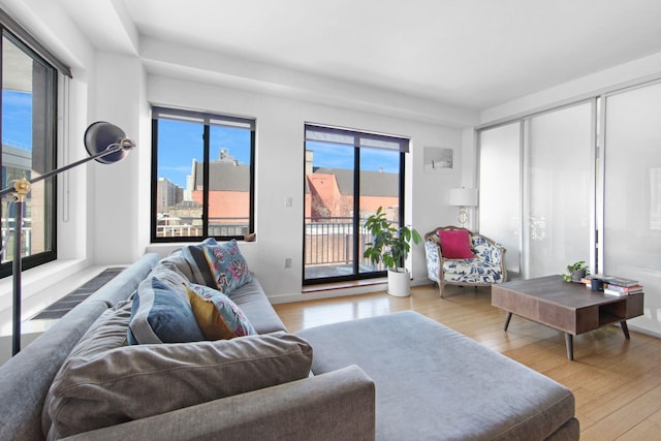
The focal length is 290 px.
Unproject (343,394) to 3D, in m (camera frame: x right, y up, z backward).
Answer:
(0.03, -0.46, -0.76)

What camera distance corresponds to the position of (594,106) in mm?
3066

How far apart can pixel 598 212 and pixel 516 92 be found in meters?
1.69

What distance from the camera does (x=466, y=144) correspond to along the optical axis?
176 inches

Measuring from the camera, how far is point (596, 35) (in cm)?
243

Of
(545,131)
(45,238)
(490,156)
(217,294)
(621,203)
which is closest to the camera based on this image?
(217,294)

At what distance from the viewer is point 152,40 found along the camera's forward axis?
100.0 inches

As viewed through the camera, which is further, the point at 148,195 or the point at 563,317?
the point at 148,195

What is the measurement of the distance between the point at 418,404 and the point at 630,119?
11.7 feet

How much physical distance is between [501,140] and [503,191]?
0.72 metres

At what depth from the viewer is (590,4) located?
2062mm

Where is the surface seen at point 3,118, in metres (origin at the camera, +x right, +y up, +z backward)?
(-1.87, 0.58, -1.64)

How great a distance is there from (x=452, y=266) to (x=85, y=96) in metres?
4.11

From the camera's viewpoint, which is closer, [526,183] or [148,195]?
[148,195]

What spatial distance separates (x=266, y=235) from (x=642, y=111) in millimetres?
3934

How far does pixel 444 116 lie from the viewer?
13.1 feet

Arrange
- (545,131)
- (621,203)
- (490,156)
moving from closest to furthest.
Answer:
(621,203), (545,131), (490,156)

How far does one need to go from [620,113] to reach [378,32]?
2584 millimetres

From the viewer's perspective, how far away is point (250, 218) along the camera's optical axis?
135 inches

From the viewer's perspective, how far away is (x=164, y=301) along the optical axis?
962mm

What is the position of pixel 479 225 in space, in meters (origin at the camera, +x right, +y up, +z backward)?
(2.26, -0.08, -4.36)

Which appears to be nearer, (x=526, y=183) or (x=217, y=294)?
(x=217, y=294)

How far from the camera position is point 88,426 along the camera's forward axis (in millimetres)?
615
